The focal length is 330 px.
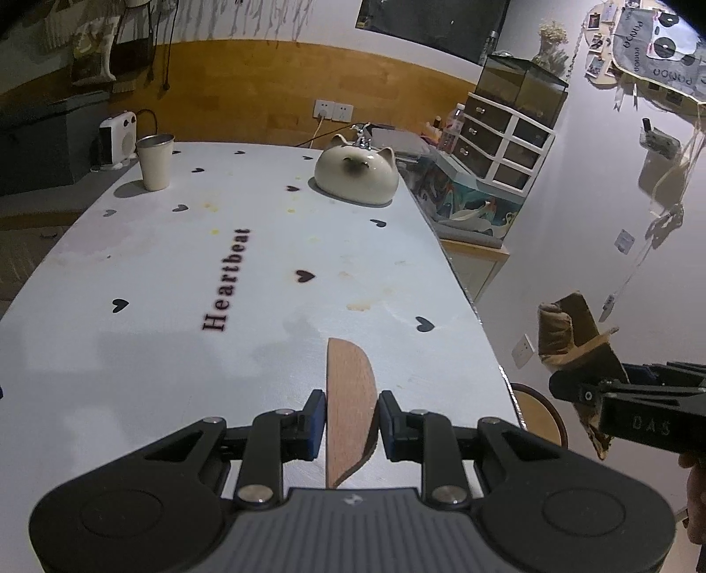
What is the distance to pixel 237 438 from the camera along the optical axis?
8.9 centimetres

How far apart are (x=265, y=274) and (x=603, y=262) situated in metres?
0.885

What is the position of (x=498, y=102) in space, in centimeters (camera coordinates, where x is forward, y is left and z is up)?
(86.0, -50.7, 75.3)

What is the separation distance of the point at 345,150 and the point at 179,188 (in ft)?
1.130

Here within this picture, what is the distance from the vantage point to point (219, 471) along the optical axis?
0.254 feet

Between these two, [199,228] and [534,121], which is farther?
[534,121]

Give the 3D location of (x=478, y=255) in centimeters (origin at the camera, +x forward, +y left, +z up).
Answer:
(117.6, -48.9, 25.3)

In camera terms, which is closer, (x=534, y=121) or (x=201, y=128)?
(x=534, y=121)

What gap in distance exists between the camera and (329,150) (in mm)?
604

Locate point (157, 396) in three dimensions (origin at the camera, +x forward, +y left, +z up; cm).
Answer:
(27.3, 18.8, -7.3)

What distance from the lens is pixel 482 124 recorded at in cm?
93.4

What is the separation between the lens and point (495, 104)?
2.769ft

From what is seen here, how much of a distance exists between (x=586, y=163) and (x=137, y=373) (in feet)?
3.902

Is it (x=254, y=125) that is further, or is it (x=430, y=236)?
(x=254, y=125)

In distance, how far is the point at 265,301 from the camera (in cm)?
39.2

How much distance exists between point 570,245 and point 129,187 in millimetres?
1204

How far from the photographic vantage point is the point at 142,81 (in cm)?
95.1

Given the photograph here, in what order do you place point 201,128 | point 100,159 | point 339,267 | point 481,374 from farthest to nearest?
point 201,128
point 100,159
point 339,267
point 481,374

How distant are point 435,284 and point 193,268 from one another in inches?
13.89

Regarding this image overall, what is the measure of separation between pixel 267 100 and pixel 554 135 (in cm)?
116.8

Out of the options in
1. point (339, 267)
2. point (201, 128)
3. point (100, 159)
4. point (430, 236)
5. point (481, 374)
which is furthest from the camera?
point (201, 128)

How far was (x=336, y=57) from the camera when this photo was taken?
3.489ft

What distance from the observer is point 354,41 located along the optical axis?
1016mm
